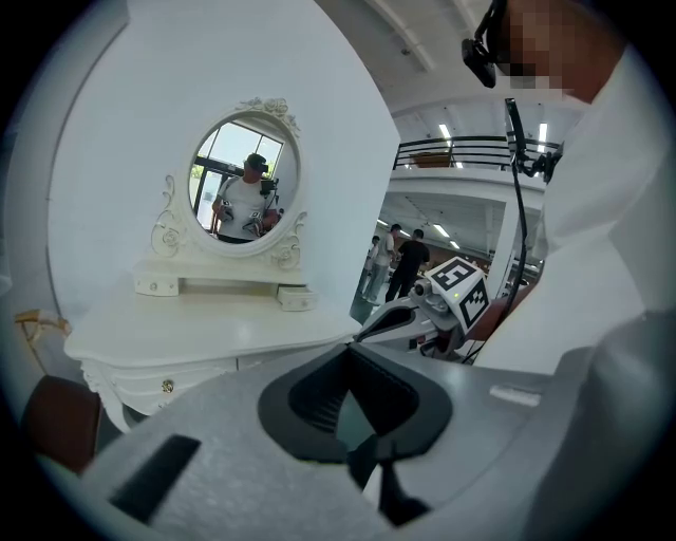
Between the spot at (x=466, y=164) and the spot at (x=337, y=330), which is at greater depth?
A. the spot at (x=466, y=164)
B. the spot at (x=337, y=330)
A. the spot at (x=466, y=164)
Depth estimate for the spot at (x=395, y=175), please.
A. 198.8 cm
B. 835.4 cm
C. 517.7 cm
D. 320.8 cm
D. 320.8 cm
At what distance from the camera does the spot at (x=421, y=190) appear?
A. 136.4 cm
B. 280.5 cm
B. 280.5 cm
